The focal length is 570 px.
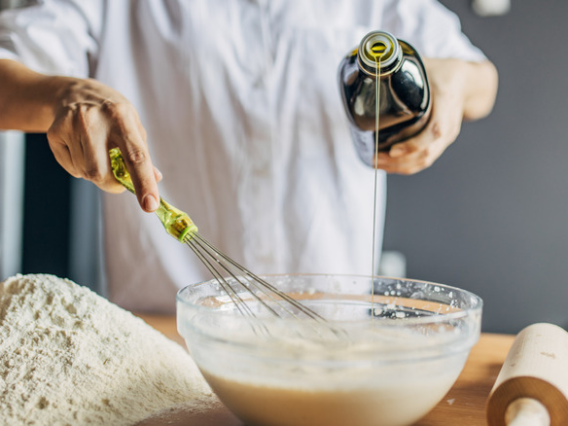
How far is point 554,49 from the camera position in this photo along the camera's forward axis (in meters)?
1.68

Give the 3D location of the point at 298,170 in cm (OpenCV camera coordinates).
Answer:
(2, -7, 100)

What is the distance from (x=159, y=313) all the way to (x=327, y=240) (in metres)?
0.32

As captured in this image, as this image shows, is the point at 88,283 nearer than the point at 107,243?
No

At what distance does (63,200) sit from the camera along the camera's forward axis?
5.29ft

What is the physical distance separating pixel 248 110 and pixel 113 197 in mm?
292

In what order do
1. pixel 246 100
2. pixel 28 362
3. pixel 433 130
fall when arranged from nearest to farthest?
pixel 28 362
pixel 433 130
pixel 246 100

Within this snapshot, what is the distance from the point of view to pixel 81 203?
5.29 ft

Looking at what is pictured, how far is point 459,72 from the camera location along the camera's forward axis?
2.76 feet

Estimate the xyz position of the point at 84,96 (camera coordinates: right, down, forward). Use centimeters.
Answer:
(-21, -12, 61)

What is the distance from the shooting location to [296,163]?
3.27 feet

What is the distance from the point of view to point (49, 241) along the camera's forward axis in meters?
1.67

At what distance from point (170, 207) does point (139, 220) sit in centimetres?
53

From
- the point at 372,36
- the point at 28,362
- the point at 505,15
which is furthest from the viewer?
the point at 505,15

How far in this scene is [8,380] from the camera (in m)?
0.44

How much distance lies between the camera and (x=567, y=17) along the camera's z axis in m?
1.66

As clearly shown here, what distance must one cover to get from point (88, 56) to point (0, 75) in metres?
0.28

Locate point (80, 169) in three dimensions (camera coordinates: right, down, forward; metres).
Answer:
(-0.21, -0.04, 0.59)

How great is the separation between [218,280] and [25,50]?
0.60 m

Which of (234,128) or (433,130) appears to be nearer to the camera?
(433,130)

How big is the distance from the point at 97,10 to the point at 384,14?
511mm

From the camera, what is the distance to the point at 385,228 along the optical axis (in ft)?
5.71
